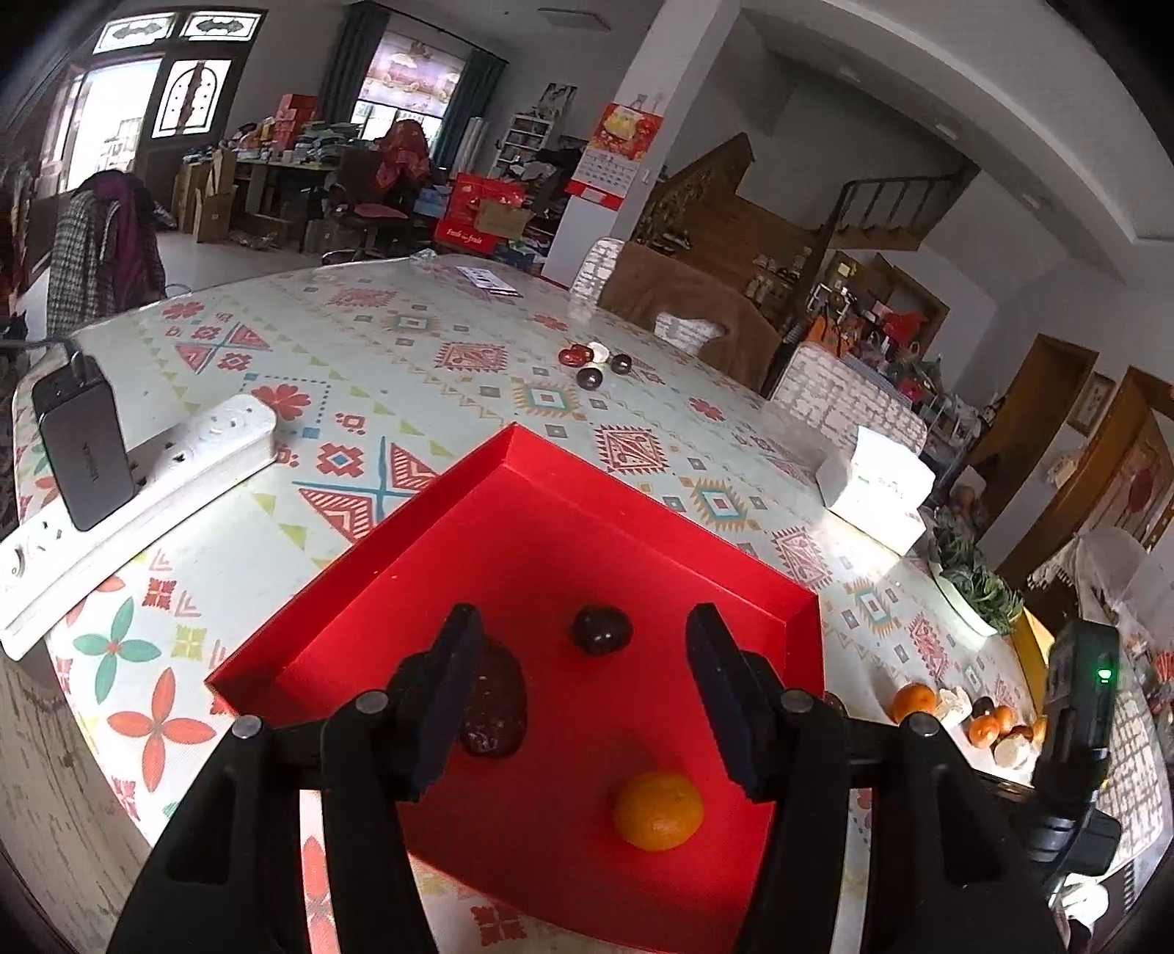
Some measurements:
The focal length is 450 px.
Question: Work out whether the red tray or the red boxes is the more distant one.
A) the red tray
B) the red boxes
Answer: B

Question: Which is nearest the camera out of the dark oval fruit at 494,701 and the small dark round fruit at 602,630?
A) the dark oval fruit
B) the small dark round fruit
Answer: A

Question: Hey, how wide's the small dark round fruit at 602,630?
A) 3.0 cm
B) 1.9 cm
Answer: A

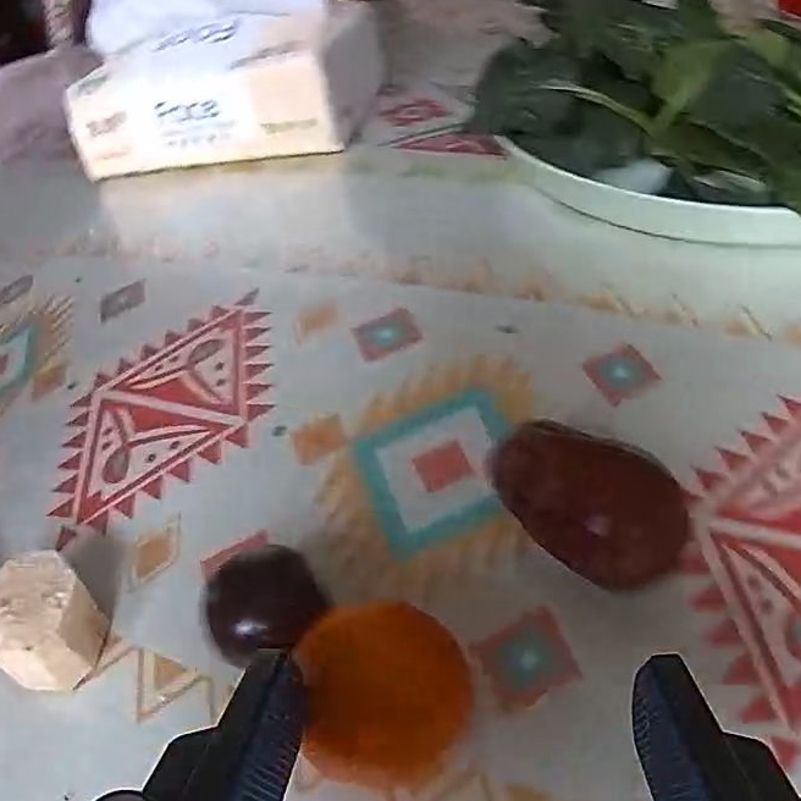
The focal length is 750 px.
Question: Work out whether the orange or the red-brown date is the more distant one.
A) the orange
B) the red-brown date
Answer: B

Question: Hey, how wide's the red-brown date?
A) 5.4 cm
B) 1.4 cm
C) 2.8 cm
Answer: C

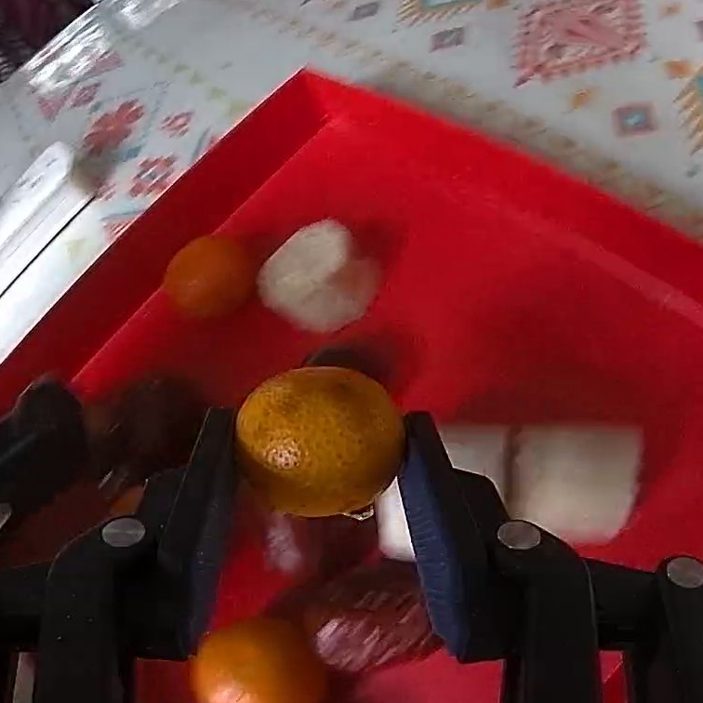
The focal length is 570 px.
Question: Work out whether the tray or the orange mandarin is the more distant one.
A) the tray
B) the orange mandarin
Answer: A

Question: Hey, how wide's the orange mandarin?
A) 5.3 cm
B) 14.0 cm
C) 3.3 cm
D) 8.6 cm
Answer: C

